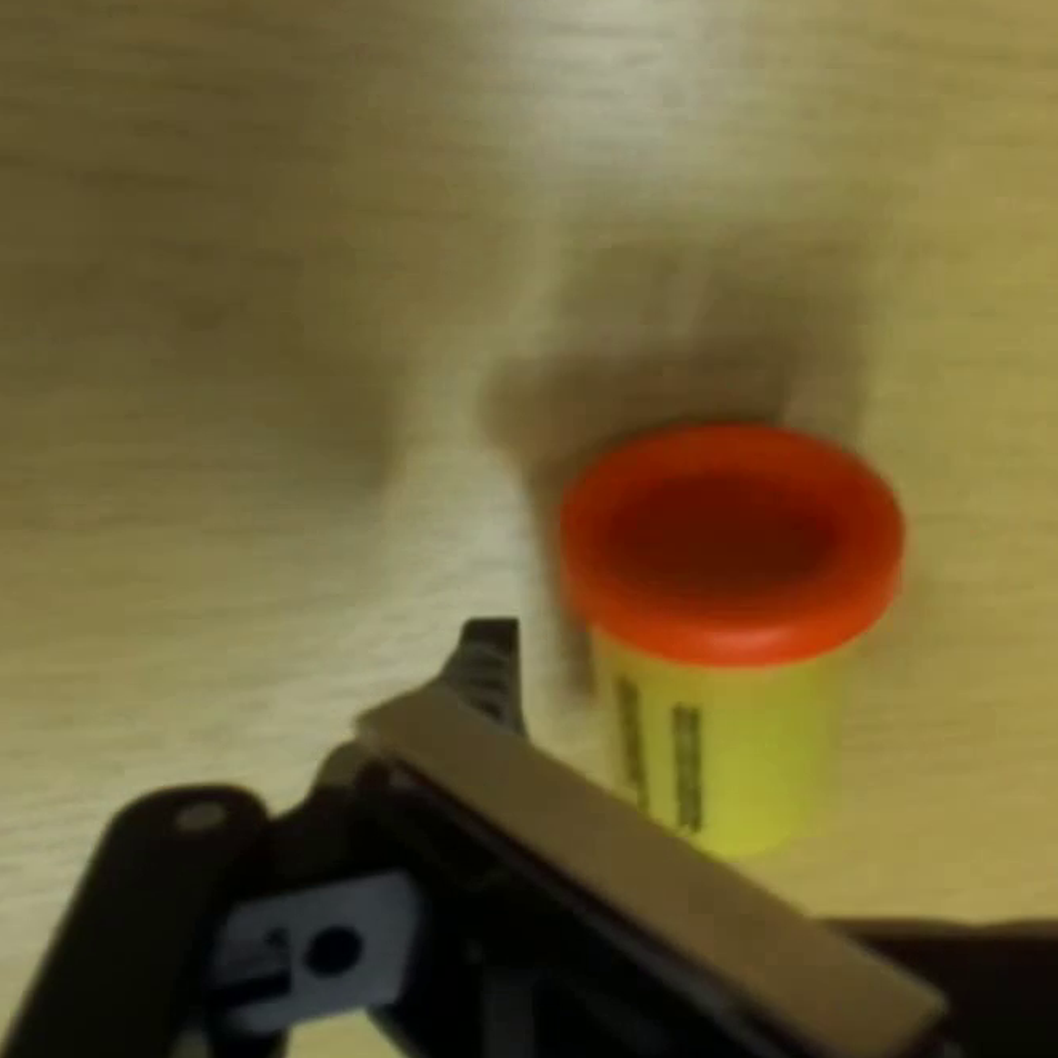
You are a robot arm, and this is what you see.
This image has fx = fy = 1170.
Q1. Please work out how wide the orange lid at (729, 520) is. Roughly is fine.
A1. about 5 cm

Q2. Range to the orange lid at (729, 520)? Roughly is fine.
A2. about 17 cm

